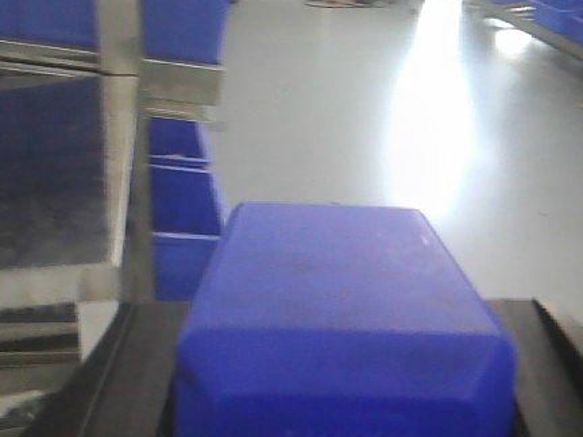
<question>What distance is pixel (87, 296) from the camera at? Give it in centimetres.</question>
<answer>57.0 centimetres</answer>
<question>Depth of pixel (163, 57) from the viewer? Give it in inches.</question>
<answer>42.1 inches</answer>
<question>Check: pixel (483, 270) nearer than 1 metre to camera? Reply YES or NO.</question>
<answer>NO</answer>
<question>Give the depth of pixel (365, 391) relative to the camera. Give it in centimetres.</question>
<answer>7.5 centimetres</answer>
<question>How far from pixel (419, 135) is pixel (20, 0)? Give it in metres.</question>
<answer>2.089 metres</answer>
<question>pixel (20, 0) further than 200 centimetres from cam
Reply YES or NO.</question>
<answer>NO</answer>
